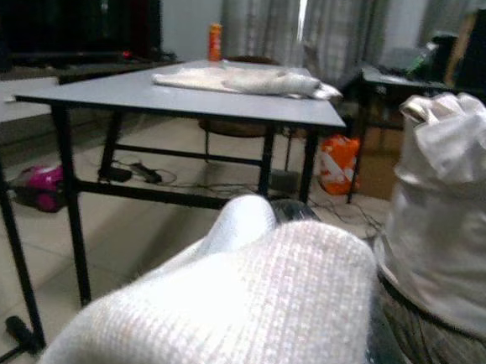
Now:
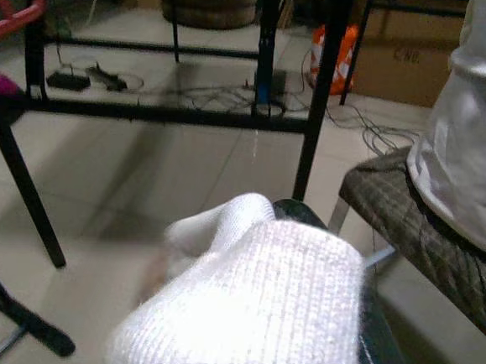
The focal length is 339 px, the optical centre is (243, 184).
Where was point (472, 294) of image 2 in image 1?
[417, 346]
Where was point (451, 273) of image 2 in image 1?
[401, 329]
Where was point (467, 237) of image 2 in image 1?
[408, 299]
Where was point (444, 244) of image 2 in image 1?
[395, 305]
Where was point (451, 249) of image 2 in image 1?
[400, 309]
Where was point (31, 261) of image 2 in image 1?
[67, 317]
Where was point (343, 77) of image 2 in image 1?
[349, 180]
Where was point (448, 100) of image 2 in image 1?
[395, 197]
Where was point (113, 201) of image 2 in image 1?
[140, 273]
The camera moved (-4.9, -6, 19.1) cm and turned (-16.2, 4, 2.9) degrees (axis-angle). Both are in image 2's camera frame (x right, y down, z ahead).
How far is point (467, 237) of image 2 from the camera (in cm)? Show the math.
Match in image 1: (408, 299)
Lens distortion: small
Without the rotation = (408, 299) rotated by (16.2, -4, -2.9) degrees = (375, 190)
Parallax in x = 375 − 467 = -92 px
Pixels from centre = 375 − 243 = 132 px
Depth = (focal length × move right − pixels from centre × move ahead) / parallax = (339 × (-4.9) − 132 × 19.1) / (-92) = (-1661.1 − 2521.2) / (-92) = -4182.3 / (-92) = 45.5 cm
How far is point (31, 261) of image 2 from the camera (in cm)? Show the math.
Match in image 1: (67, 317)
Lens distortion: small
Without the rotation = (67, 317) rotated by (16.2, -4, -2.9) degrees = (54, 227)
Parallax in y = 227 − 261 = -34 px
Pixels from centre = 227 − 184 = 43 px
Depth = (focal length × move down − pixels from centre × move ahead) / parallax = (339 × (-6) − 43 × 19.1) / (-34) = (-2034 − 821.3) / (-34) = -2855.3 / (-34) = 84.0 cm
